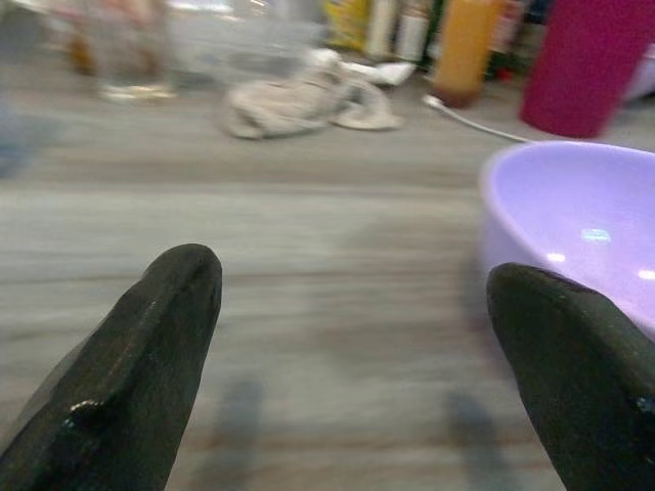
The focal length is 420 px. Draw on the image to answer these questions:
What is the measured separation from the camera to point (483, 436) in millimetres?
144

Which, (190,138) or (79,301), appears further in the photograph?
(190,138)

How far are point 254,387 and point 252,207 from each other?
123mm

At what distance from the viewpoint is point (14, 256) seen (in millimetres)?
191

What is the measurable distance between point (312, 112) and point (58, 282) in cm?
24.2

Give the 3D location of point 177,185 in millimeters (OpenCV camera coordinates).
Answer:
(-95, -36, 257)

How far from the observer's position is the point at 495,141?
386 mm

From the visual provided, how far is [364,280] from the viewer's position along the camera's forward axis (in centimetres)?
20.2

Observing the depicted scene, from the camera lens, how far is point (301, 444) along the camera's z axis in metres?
0.132

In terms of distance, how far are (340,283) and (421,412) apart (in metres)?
0.070

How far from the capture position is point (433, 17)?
0.522m

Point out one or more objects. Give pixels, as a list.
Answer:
- lilac bowl (573,221)

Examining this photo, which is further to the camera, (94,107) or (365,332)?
(94,107)

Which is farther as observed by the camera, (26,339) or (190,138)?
(190,138)

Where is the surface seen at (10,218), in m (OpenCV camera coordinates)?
(-0.166, -0.013, 0.215)

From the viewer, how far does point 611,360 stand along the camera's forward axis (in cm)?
6.3

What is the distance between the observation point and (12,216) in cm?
21.7

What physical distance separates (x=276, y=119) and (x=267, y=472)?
0.273 m
